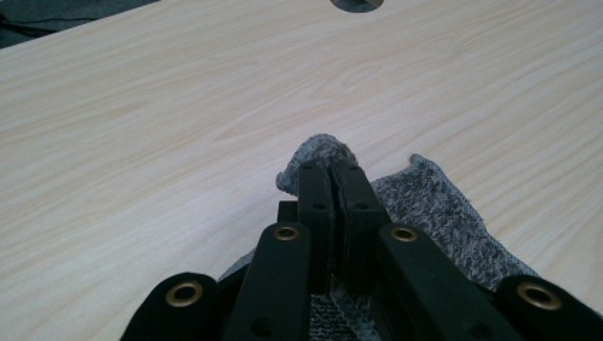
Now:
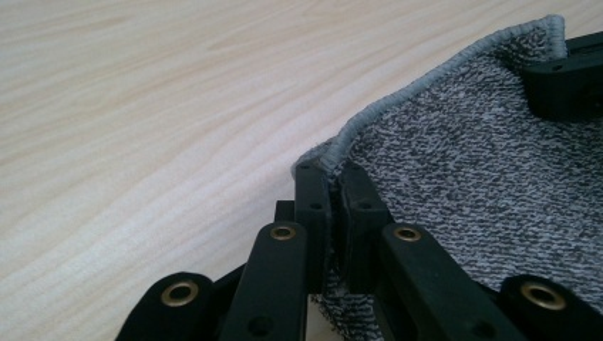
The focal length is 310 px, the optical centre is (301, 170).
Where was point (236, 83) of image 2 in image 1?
[241, 178]
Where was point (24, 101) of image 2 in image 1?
[46, 198]
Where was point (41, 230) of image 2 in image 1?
out of view
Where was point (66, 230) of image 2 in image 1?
out of view
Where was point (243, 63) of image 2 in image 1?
[249, 155]
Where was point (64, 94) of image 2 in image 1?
[81, 190]
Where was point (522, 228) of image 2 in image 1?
out of view
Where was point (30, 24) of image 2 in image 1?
[57, 114]
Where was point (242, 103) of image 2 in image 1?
[246, 201]
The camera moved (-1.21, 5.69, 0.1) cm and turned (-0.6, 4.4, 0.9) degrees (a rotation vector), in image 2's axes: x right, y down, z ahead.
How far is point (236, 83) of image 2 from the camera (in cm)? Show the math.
In image 1: (241, 178)
Lens distortion: small
Corrected for the turn = (241, 178) rotated by (0.6, -4.4, -0.9) degrees = (216, 176)
Shift in y = 176 - 83 = 93 px
Pixels from centre = 176 - 170 = 6 px
Depth = (focal length * move down - pixels from centre * move ahead) / shift = (310 * 5.69 - 6 * 0.1) / 93 = (1763.9 - 0.6) / 93 = 1763.3 / 93 = 19.0 cm
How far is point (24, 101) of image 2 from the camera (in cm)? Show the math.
In image 1: (46, 198)
Lens distortion: small
Corrected for the turn = (46, 198) rotated by (0.6, -4.4, -0.9) degrees = (4, 201)
Shift in y = 201 - 101 = 100 px
Pixels from centre = 201 - 170 = 31 px
Depth = (focal length * move down - pixels from centre * move ahead) / shift = (310 * 5.69 - 31 * 0.1) / 100 = (1763.9 - 3.1) / 100 = 1760.8 / 100 = 17.6 cm
